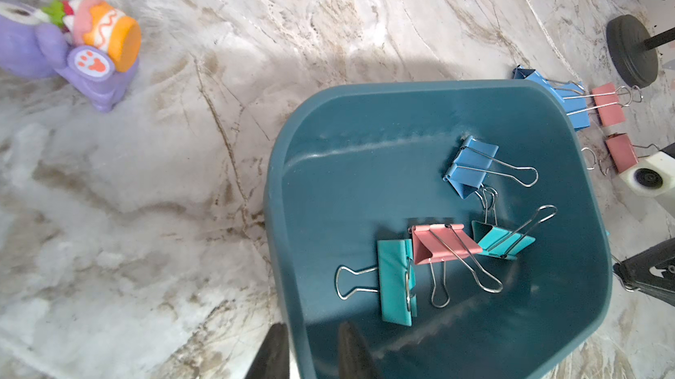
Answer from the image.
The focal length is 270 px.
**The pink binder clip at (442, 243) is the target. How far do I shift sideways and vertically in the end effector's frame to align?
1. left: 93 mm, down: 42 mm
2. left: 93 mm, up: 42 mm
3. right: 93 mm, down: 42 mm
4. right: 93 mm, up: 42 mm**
3

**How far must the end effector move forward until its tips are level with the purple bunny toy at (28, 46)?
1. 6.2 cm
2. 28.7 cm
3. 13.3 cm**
1

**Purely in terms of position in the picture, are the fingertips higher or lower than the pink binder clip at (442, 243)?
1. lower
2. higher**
1

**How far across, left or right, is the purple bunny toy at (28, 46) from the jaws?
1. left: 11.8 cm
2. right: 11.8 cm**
1

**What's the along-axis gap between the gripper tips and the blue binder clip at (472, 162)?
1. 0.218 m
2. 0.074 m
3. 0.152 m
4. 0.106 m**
3

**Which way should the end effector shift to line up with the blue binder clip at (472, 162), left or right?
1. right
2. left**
1

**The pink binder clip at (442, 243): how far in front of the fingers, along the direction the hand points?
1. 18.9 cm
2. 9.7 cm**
2

